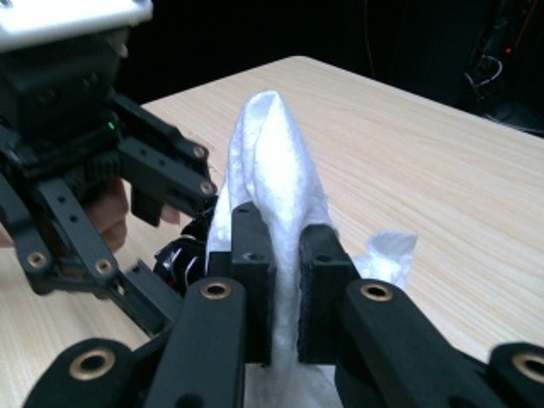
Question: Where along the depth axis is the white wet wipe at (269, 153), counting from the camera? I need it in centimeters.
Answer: It's about 9.5 centimeters away.

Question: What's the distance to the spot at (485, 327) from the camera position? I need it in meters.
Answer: That's 0.269 meters.

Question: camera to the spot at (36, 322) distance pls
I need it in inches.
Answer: 10.0 inches or so.

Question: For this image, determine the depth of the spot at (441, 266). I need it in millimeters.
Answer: 311 millimeters, roughly.

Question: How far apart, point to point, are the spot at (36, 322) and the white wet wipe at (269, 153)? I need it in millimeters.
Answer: Just about 254 millimeters.

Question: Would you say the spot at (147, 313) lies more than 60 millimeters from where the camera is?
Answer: yep

